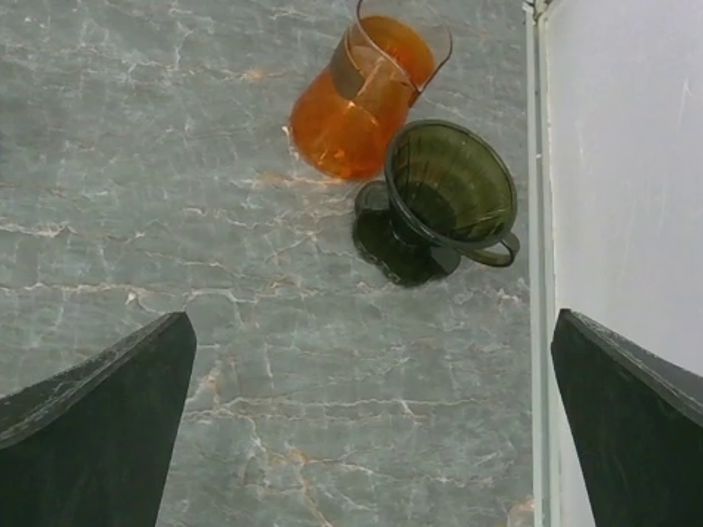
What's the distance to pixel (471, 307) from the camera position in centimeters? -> approx. 51.0 centimetres
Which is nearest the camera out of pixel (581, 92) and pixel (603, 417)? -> pixel (603, 417)
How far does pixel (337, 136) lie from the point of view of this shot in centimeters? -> approx. 48.0 centimetres
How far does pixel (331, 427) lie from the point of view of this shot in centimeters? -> approx. 42.7 centimetres
